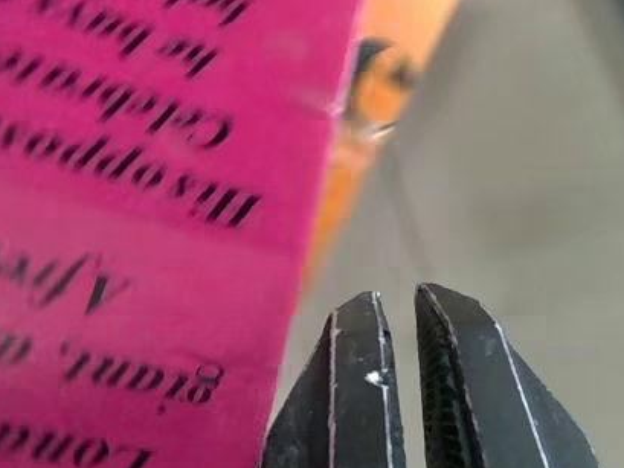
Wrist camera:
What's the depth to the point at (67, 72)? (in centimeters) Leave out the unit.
8.6
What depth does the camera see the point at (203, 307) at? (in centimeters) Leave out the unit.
7.9
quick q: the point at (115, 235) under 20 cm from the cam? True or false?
True.
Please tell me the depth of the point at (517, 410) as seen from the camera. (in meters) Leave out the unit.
0.065
